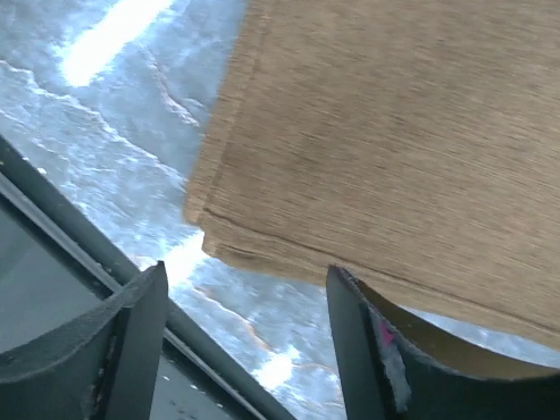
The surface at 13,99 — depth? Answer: 174 millimetres.
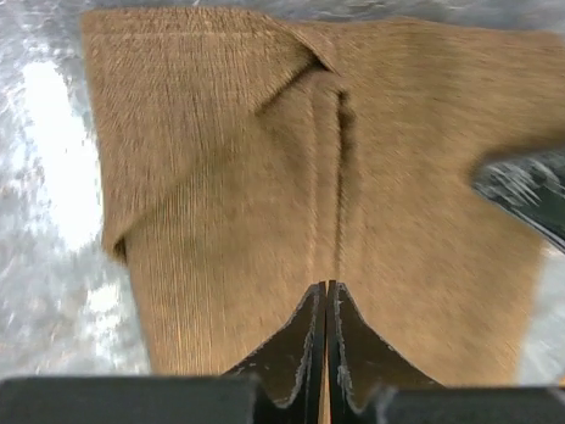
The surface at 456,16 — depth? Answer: 173 millimetres.
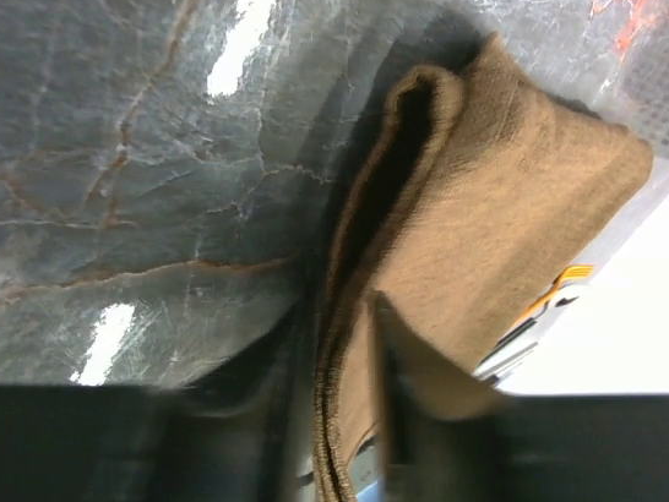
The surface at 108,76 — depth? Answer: 70 millimetres.
